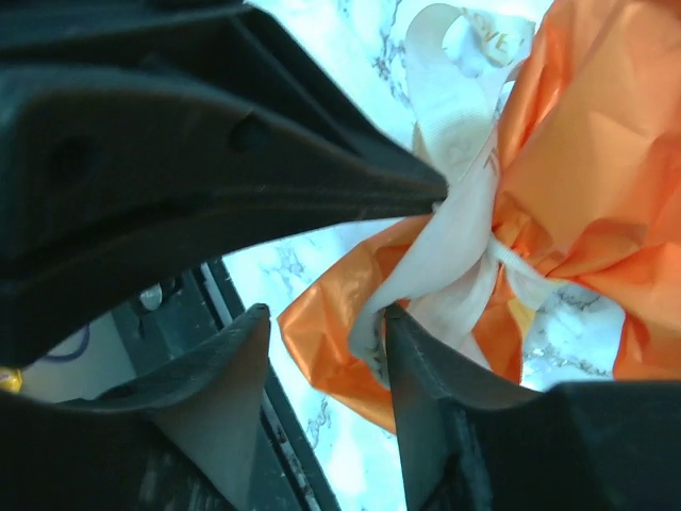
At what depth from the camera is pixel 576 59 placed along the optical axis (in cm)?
15.1

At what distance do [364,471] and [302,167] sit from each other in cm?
25.2

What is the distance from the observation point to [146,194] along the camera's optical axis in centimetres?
6.7

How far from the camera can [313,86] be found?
0.414 ft

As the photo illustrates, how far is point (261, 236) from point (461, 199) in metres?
0.075

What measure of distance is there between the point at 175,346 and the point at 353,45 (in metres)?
0.284

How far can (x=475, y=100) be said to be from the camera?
148 millimetres

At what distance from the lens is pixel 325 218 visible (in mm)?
110

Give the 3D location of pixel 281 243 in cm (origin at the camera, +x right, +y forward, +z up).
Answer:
(-4.4, 29.9, 1.0)

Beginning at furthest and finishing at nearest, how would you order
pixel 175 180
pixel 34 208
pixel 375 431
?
pixel 375 431
pixel 175 180
pixel 34 208

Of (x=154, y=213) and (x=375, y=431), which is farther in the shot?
(x=375, y=431)

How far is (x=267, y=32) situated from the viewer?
0.395 feet

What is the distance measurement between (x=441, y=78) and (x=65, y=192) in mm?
139

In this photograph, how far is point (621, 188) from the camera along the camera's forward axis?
0.380ft

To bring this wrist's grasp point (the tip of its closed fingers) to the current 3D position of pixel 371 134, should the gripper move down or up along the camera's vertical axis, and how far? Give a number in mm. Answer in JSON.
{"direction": "up", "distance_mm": 58}

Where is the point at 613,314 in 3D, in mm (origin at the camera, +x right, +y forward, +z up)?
(131, 200, -28)

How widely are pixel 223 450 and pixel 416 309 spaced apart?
3.48 inches

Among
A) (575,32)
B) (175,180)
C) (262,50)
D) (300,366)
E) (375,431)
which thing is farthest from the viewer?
(375,431)

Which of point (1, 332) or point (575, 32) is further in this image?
point (575, 32)

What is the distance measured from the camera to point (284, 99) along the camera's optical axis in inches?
4.26

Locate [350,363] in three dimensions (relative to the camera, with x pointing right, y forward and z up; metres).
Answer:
(0.003, 0.197, -0.050)

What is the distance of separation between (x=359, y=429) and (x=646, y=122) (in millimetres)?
241

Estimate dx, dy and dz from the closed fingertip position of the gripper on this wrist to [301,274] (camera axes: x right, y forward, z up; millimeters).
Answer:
(-23, 144, 8)

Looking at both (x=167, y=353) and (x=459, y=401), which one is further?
(x=167, y=353)

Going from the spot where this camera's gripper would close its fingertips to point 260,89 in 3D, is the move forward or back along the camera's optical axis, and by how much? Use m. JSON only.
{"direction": "back", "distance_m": 0.041}

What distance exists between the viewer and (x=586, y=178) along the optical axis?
118 mm

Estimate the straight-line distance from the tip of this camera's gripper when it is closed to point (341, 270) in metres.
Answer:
0.038
